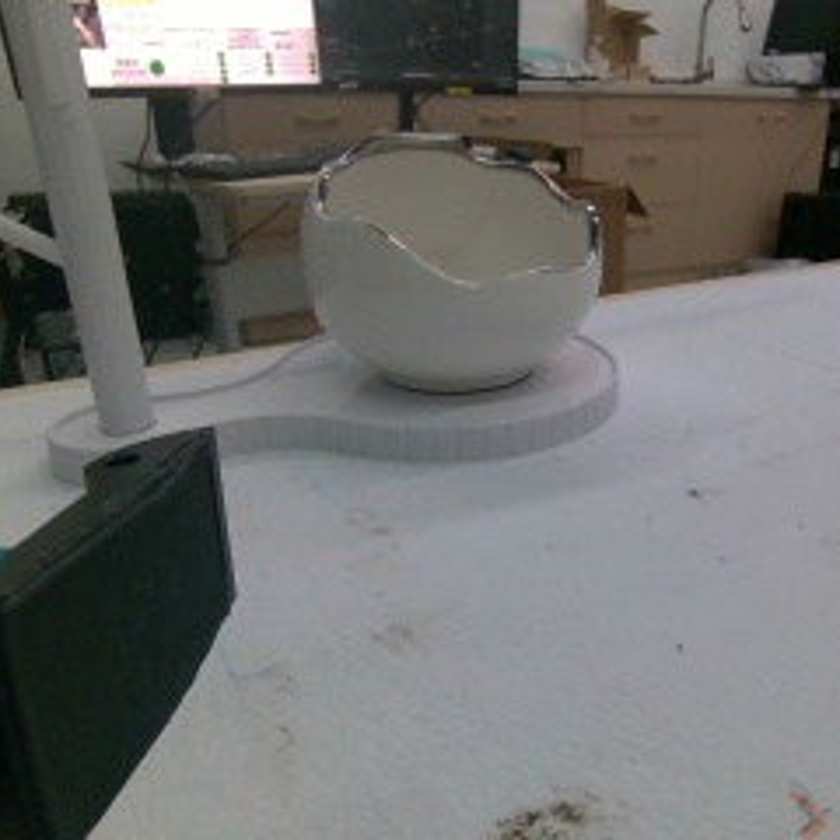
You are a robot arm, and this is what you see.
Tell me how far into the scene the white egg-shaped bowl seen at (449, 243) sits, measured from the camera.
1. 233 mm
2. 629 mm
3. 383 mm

3. 383 mm

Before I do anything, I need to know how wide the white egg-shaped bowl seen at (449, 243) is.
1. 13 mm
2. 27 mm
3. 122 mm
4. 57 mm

3. 122 mm

